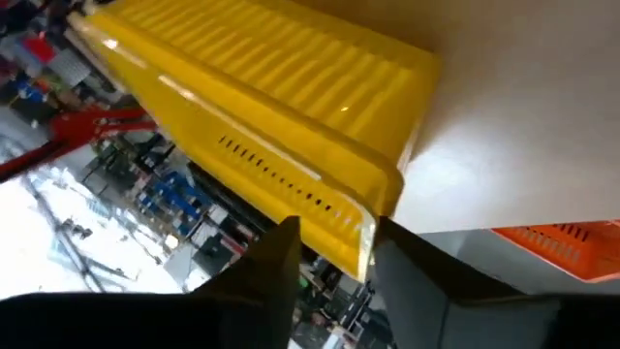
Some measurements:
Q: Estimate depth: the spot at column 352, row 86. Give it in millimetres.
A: 115 millimetres.
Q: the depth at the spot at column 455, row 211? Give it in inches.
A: 8 inches.
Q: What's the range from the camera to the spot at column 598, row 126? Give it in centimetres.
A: 10 centimetres.
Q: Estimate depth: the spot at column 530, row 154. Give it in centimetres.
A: 13 centimetres.
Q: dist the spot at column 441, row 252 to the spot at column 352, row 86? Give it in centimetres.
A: 7 centimetres.
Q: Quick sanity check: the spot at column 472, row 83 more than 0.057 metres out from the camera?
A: Yes.
